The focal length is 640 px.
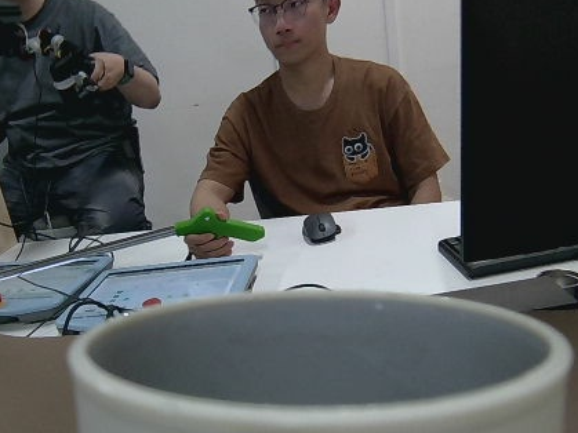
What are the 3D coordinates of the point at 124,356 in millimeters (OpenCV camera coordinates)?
(-33, 28, 124)

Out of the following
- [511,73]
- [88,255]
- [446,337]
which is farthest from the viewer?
[88,255]

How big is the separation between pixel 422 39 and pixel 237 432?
2.505 metres

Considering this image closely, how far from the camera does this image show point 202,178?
1.521 meters

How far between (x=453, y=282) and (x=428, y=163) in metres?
0.605

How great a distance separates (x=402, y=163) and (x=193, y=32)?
1.290 meters

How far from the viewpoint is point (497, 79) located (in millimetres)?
642

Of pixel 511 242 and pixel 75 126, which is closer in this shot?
pixel 511 242

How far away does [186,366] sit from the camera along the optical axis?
0.137 metres

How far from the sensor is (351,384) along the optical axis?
0.146 m

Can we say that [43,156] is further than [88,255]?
Yes

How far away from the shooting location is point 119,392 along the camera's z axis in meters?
0.085

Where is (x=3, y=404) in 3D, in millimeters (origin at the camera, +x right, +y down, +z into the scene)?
(-291, 192, 627)

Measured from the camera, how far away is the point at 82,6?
1782mm

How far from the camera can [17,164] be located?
1.799 meters

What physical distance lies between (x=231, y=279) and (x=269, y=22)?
0.660m

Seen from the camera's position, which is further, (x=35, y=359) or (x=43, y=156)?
(x=43, y=156)

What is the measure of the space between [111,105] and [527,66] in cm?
140.8

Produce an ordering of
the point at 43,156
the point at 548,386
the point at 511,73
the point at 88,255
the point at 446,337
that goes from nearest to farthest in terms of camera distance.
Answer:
1. the point at 548,386
2. the point at 446,337
3. the point at 511,73
4. the point at 88,255
5. the point at 43,156

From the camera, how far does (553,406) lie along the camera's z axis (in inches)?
3.78

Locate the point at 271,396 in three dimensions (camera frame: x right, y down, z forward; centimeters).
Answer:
(-0.4, 4.2, 14.5)

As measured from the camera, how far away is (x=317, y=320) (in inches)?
5.70

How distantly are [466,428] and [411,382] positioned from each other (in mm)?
62
